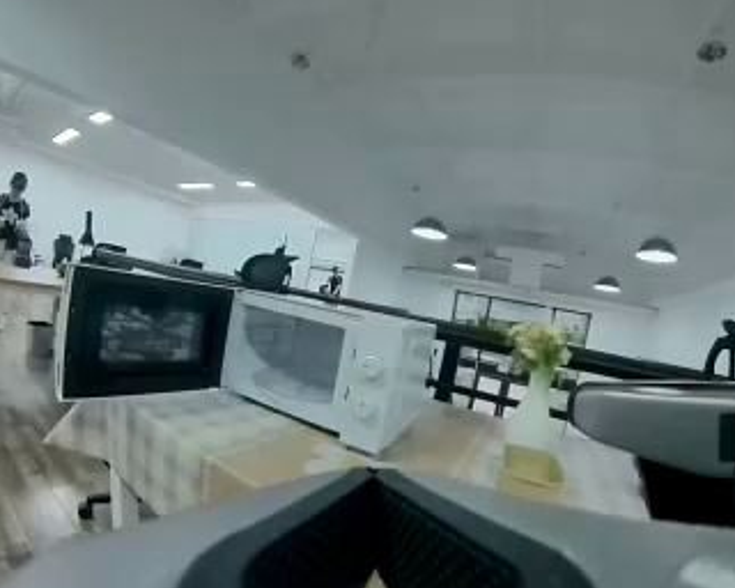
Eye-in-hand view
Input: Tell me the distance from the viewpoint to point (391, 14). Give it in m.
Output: 2.301 metres from the camera.
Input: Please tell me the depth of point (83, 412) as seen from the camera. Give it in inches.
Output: Point (83, 412) sits about 24.6 inches away.
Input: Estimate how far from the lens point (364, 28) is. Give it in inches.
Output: Its depth is about 96.2 inches.
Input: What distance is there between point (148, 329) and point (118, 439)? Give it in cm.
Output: About 25.2 centimetres apart.
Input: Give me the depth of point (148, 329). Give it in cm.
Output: It's about 60.2 centimetres away.
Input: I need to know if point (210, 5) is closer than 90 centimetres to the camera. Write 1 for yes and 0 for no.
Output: 0
